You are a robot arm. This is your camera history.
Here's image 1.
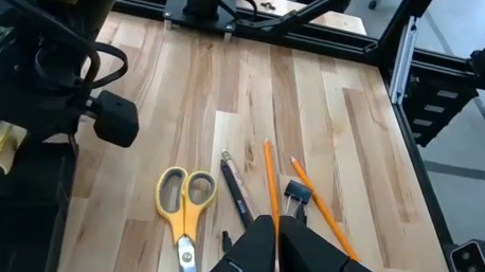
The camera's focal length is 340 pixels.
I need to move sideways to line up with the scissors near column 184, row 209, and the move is 8.8 cm left.
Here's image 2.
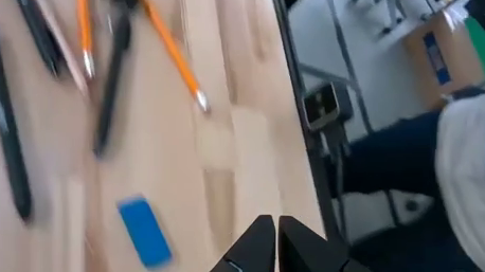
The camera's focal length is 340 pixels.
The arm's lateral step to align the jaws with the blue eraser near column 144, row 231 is 8.9 cm left.
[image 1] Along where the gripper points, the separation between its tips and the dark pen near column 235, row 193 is 30.0 cm.
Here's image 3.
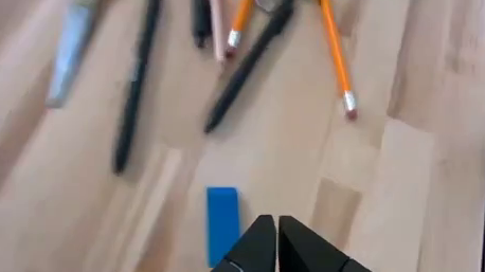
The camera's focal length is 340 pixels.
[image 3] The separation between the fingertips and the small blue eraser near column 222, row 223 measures 11.3 cm.
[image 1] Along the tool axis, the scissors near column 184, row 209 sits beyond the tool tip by 26.1 cm.
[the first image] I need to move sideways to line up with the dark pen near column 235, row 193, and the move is 3.1 cm left.
